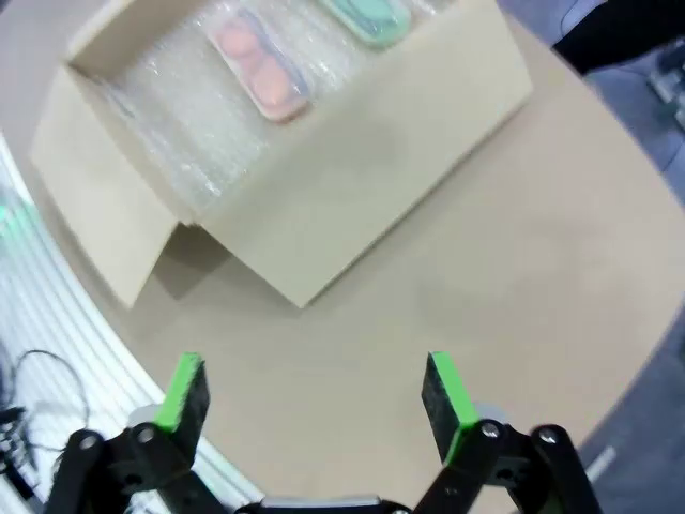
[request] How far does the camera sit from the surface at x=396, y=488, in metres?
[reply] 0.36
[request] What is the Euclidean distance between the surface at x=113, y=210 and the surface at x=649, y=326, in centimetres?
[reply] 59
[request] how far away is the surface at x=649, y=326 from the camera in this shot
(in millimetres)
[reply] 358
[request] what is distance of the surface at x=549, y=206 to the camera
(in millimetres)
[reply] 370
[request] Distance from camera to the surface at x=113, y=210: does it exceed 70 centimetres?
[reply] no
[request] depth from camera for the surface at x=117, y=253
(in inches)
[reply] 12
